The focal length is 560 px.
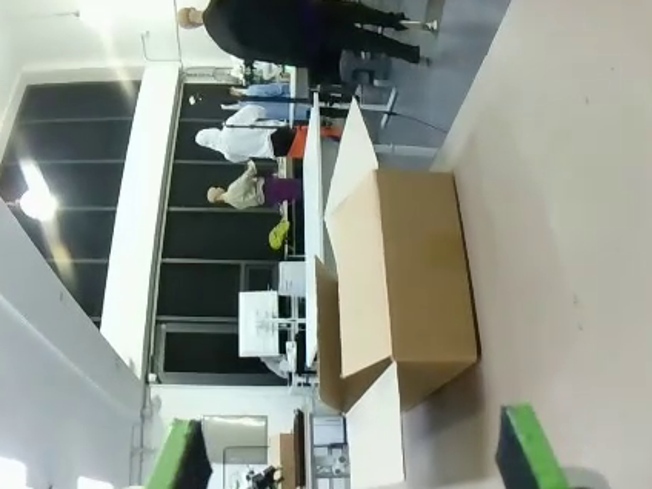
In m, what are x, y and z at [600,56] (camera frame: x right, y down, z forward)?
(0.209, -0.146, 0.375)

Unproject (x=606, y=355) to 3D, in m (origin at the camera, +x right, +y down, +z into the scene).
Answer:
(0.204, 0.080, 0.365)

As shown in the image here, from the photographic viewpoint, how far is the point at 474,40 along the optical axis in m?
2.561

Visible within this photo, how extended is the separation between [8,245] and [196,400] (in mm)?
3532

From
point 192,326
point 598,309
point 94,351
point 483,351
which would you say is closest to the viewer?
point 598,309

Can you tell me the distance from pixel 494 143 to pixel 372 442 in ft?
1.284

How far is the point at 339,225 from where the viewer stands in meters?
0.758

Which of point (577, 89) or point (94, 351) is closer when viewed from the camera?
point (577, 89)

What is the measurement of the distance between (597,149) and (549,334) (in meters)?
0.165

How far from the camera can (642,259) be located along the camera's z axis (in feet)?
1.090

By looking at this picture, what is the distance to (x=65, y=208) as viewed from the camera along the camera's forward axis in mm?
5504

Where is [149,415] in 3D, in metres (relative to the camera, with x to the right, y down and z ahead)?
(-1.938, 1.872, 5.724)

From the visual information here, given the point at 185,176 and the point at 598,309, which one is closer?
the point at 598,309

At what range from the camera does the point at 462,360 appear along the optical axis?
0.590 m

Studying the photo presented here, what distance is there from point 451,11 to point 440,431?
2692mm

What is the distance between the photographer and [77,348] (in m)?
3.933

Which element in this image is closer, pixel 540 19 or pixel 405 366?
pixel 540 19

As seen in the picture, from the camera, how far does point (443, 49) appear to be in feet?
9.911

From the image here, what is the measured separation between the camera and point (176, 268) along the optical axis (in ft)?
20.536

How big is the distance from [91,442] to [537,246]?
4504 mm

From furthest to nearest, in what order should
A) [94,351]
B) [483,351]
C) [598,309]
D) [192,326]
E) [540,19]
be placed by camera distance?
1. [192,326]
2. [94,351]
3. [483,351]
4. [540,19]
5. [598,309]

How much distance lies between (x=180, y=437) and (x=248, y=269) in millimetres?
6378

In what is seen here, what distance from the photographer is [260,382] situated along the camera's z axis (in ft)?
19.860
